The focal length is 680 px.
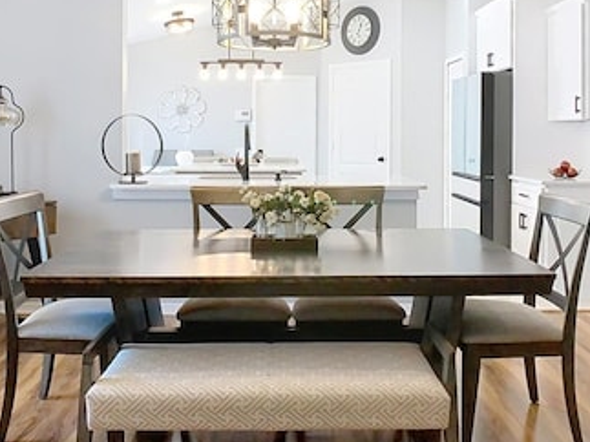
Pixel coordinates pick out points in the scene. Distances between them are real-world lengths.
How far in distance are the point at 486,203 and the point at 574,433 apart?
3086mm

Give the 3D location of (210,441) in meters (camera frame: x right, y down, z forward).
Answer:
(-0.33, 0.86, 2.78)

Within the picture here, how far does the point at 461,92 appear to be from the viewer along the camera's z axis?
241 inches

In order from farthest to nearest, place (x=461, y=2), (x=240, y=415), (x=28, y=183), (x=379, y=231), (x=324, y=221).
(x=461, y=2)
(x=28, y=183)
(x=379, y=231)
(x=324, y=221)
(x=240, y=415)

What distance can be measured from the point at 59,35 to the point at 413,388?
3544 mm

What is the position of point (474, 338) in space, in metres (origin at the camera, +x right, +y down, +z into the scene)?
(0.66, 0.43, 2.58)

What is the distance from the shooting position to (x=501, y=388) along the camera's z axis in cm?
336

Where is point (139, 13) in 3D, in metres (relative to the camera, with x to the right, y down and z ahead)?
(-1.72, -2.30, 7.35)

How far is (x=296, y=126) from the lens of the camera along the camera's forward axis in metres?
8.48

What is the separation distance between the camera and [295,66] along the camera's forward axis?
8.41 metres

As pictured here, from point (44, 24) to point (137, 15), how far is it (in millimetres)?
3074

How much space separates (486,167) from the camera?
18.2 feet

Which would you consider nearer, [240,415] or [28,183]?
[240,415]

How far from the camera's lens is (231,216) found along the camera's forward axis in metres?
4.54

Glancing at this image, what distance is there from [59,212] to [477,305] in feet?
9.59

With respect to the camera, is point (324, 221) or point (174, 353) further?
point (324, 221)

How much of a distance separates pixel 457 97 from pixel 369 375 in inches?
182

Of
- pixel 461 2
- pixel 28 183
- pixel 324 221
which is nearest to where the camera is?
pixel 324 221

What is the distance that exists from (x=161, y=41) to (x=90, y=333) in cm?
679

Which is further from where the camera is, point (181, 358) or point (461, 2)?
point (461, 2)

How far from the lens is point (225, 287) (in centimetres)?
225

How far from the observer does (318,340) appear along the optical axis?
2.86 m

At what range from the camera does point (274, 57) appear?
8535mm
